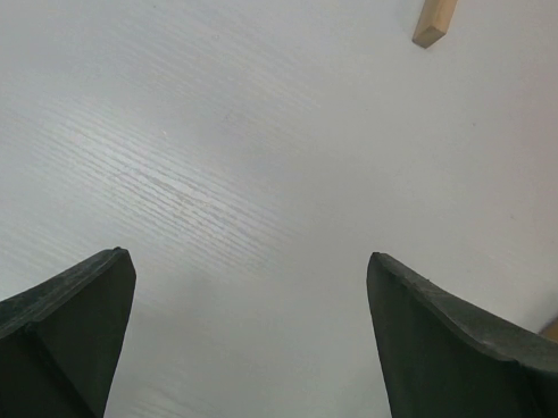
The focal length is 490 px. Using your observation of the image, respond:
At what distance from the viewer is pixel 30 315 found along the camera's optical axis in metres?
0.090

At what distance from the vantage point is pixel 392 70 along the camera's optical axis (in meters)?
0.329

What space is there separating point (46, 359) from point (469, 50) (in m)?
0.343

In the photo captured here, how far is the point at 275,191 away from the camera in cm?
29.8

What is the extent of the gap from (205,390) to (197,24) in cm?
21.4

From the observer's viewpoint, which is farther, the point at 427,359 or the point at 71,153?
the point at 71,153

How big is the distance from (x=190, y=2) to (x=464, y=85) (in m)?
0.193

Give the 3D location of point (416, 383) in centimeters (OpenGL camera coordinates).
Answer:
(2.8, -3.5, -10.0)

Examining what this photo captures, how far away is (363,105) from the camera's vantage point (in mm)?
320

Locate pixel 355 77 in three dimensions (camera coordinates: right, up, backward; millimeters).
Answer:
(49, 85, -320)

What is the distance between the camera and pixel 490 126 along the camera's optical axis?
348 mm

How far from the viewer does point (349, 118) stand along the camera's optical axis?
0.316 metres

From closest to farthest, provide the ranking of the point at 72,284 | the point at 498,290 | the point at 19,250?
the point at 72,284
the point at 19,250
the point at 498,290

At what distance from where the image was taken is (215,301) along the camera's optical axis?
11.10 inches

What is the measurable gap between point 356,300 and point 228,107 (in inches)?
5.56

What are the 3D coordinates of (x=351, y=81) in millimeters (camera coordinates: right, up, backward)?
(47, 83, -319)

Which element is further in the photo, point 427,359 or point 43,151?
point 43,151

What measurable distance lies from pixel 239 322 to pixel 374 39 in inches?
7.95

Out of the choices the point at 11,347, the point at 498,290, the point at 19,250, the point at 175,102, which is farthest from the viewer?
the point at 498,290

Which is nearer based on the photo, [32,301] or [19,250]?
[32,301]

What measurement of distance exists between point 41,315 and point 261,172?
213mm

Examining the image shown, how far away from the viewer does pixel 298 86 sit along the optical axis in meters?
0.308

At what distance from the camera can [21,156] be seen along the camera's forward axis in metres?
0.259
